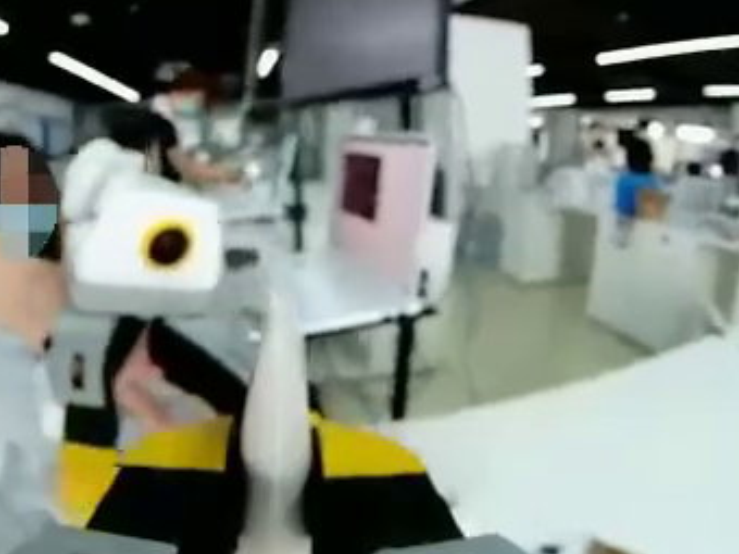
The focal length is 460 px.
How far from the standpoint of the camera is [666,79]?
3.860 meters

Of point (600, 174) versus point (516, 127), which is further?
point (516, 127)

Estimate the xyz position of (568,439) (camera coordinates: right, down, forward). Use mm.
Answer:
(277, 226, 564)

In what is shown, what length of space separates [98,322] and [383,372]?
7.054 ft

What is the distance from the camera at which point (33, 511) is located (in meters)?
0.487

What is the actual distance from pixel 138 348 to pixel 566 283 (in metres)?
4.125

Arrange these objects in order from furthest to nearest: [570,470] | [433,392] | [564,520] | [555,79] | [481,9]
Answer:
1. [555,79]
2. [481,9]
3. [433,392]
4. [570,470]
5. [564,520]

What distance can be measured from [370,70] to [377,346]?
177.4cm

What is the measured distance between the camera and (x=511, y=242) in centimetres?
387.6

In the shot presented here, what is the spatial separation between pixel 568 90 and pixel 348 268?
5.048 meters

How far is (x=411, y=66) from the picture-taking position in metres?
0.486

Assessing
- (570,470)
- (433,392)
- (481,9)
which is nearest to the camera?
(570,470)

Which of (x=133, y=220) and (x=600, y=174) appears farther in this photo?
(x=600, y=174)

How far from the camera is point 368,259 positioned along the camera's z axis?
793mm

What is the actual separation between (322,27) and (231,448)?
2.617 feet

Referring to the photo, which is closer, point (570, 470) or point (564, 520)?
point (564, 520)

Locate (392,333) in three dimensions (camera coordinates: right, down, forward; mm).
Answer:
(115, 276, 2249)

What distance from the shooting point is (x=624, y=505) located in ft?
1.386

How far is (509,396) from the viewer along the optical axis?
214.0 cm

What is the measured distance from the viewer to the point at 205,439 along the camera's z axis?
3.56 inches

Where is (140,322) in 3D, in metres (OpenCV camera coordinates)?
(-0.114, 0.026, 0.212)

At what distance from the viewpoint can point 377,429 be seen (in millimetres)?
602

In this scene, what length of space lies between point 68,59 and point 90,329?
5319 millimetres
